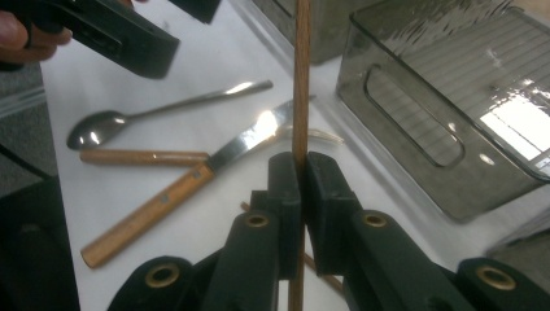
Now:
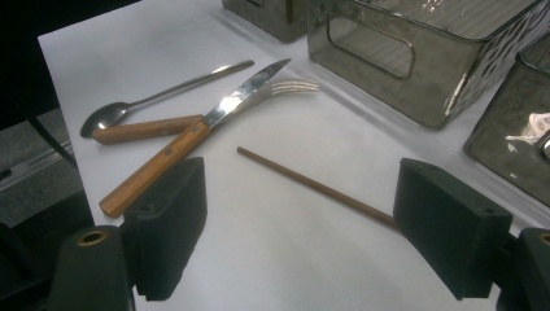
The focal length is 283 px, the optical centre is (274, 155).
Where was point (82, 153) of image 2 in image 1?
[66, 169]
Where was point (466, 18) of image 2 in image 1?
[518, 75]
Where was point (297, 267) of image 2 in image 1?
out of view
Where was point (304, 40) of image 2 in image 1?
[333, 68]
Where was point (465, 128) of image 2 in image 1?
[490, 228]
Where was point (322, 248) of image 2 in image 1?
out of view
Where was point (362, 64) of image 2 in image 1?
[397, 130]
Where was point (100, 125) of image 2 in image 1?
[90, 136]
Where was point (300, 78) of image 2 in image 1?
[322, 117]
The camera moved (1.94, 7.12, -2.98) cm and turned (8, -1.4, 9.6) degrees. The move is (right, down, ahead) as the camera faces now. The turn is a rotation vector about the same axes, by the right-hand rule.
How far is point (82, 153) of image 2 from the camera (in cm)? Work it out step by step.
In image 1: (66, 169)
Lens distortion: small
Without the rotation = (66, 169) rotated by (-8, 1.4, -9.6) degrees = (80, 243)
Parallax in y = 243 − 153 = 90 px
Pixels from centre = 243 − 155 = 88 px
Depth = (focal length × move down − pixels from centre × move ahead) ÷ parallax = (283 × 7.12 − 88 × (-2.98)) ÷ 90 = (2014.96 − (-262.24)) ÷ 90 = 2277.2 ÷ 90 = 25.3 cm
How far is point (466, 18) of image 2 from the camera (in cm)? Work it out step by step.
In image 1: (518, 75)
Lens distortion: small
Without the rotation = (518, 75) rotated by (-8, 1.4, -9.6) degrees = (507, 76)
Parallax in y = 76 − 18 = 58 px
Pixels from centre = 76 − 155 = -79 px
Depth = (focal length × move down − pixels from centre × move ahead) ÷ parallax = (283 × 7.12 − (-79) × (-2.98)) ÷ 58 = (2014.96 − 235.42) ÷ 58 = 1779.54 ÷ 58 = 30.7 cm
